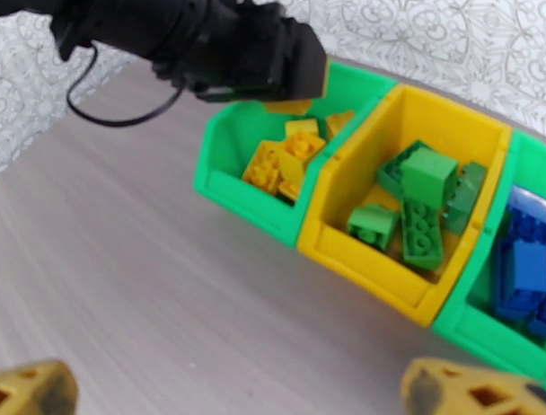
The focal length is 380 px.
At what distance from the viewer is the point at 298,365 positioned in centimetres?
26.3

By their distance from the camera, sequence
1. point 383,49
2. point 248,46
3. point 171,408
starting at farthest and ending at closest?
1. point 383,49
2. point 171,408
3. point 248,46

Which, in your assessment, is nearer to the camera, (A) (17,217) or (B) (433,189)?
(B) (433,189)

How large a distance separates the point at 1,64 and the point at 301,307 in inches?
23.55

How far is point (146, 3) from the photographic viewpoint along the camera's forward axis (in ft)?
0.534

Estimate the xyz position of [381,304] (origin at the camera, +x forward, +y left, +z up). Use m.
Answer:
(0.283, -0.087, -0.077)

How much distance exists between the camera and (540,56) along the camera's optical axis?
325 mm

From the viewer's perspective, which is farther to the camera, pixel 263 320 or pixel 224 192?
pixel 224 192

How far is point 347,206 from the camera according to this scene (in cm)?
31.5

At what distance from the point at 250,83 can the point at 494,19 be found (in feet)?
1.115

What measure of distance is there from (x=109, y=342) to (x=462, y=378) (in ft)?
0.974

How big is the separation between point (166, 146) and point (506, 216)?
0.382 m

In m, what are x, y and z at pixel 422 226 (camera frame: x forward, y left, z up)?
(0.293, -0.124, -0.016)

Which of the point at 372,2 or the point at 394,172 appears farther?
the point at 372,2

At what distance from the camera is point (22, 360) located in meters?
0.282

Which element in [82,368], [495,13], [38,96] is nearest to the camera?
[82,368]

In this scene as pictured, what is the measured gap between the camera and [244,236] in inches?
13.49

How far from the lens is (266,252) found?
1.080 feet

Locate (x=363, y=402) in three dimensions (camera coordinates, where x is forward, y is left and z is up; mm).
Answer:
(237, -67, -140)

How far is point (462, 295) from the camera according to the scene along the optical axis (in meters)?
0.219

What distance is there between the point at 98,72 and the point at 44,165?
261 millimetres

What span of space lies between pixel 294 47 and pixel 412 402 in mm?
225

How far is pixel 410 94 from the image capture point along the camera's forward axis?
1.048 feet
